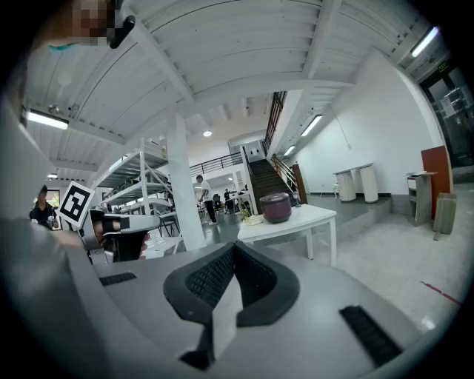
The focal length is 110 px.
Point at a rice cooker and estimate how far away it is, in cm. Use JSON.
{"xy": [275, 207], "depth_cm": 83.8}
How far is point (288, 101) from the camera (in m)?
2.164
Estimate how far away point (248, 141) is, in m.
8.814
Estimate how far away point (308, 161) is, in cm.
433.7
